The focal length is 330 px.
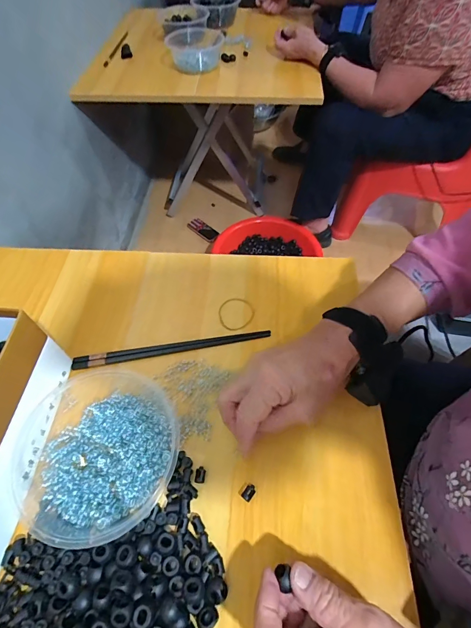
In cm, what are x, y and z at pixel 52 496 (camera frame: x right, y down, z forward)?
(-16.3, 16.3, 29.4)

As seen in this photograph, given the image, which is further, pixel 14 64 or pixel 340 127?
pixel 340 127

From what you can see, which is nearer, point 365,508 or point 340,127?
point 365,508

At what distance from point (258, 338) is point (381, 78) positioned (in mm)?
710

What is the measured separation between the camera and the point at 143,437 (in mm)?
320

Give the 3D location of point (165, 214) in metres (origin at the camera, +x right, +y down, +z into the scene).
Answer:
(-0.281, -0.400, 1.329)

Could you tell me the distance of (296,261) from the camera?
47.7 cm

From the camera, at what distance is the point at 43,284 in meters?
0.47

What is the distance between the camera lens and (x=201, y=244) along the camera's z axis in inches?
47.98

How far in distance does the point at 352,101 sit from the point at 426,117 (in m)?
0.19

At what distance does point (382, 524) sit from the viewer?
301 mm

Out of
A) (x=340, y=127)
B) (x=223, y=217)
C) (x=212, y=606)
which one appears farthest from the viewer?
(x=223, y=217)

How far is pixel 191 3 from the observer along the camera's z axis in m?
1.00

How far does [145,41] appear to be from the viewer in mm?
977

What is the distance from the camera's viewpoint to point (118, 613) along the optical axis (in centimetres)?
25.3

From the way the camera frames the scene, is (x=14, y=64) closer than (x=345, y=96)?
Yes

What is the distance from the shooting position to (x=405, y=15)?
672 millimetres

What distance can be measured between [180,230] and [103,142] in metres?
0.39

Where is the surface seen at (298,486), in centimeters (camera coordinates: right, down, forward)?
(6.0, 16.5, 31.6)

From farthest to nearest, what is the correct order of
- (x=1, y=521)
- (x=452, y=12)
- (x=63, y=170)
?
1. (x=63, y=170)
2. (x=452, y=12)
3. (x=1, y=521)

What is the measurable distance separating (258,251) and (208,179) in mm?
453

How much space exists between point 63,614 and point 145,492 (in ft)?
0.34

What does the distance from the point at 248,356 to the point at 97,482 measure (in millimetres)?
199
